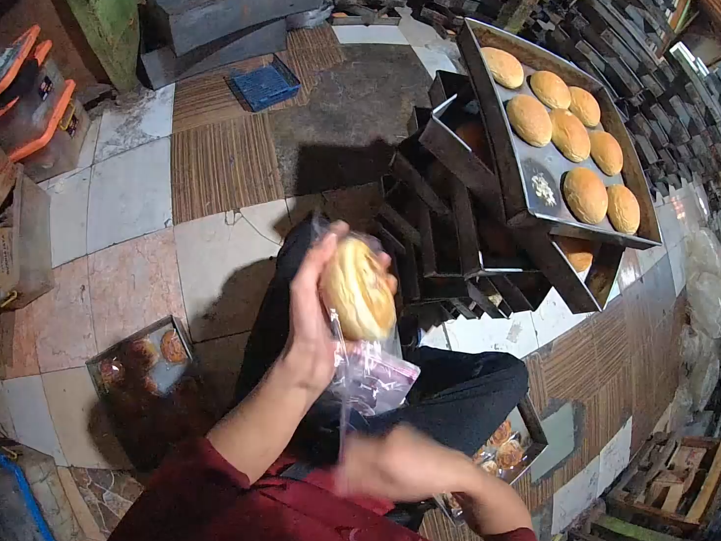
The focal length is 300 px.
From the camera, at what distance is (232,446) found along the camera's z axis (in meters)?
0.256

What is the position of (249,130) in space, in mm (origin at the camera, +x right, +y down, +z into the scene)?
(-404, -515, 971)

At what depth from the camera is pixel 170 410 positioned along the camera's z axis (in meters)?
0.721

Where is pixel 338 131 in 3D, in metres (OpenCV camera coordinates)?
(-0.078, -0.517, 1.037)

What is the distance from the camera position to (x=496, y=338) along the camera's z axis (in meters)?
0.997

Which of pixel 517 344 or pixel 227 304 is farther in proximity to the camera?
pixel 517 344

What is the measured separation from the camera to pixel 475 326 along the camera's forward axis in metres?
0.989

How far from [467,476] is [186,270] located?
91.4 centimetres

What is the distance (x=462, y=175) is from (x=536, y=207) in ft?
0.407

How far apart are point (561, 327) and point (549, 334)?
8.7cm

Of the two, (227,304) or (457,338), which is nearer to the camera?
(227,304)

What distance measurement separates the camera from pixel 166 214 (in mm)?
846

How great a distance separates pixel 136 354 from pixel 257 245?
0.536m

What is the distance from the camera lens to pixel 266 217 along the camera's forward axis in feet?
3.025

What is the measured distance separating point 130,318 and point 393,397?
825 mm

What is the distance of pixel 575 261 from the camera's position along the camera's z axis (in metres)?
0.416

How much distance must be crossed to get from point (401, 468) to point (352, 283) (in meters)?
0.169

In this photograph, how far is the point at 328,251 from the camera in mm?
256

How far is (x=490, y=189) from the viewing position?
0.414 metres

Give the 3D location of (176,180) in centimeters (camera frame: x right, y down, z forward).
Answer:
(-63.7, -31.3, 87.4)
